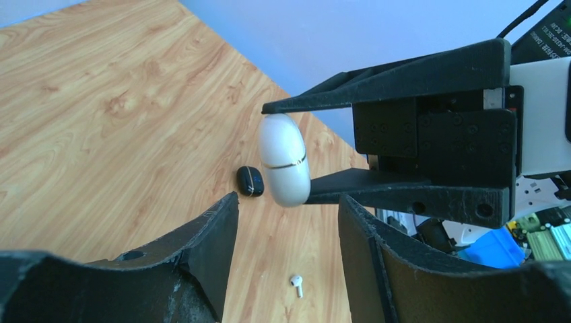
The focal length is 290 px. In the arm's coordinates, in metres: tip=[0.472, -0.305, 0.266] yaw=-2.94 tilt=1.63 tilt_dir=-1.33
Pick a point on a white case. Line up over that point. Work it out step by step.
White case: at (285, 159)
Where the gripper would land: (145, 314)
Offset right in the image: about -0.005 m (measured parallel to the ground, though from here the point appears right of the landing spot)
Offset up in the image: about 0.021 m
Image right, in the arm's axes = (cos(yaw), sin(yaw)) = (cos(-2.94), sin(-2.94)) = (-0.980, -0.200)
Image up, in the arm's axes = (-sin(yaw), cos(yaw)) = (0.200, -0.980)
Move = offset right * image right + offset up * image up = -0.005 * (-0.980, -0.200) + 0.021 * (0.200, -0.980) = (0.009, -0.020) m
New position = tip + move = (0.472, -0.305) + (0.009, -0.020) = (0.481, -0.325) m
Length of the move = sqrt(0.009^2 + (-0.020)^2) = 0.022 m
Lined up to begin with (within 0.02 m)? 0.022 >= 0.02, so no
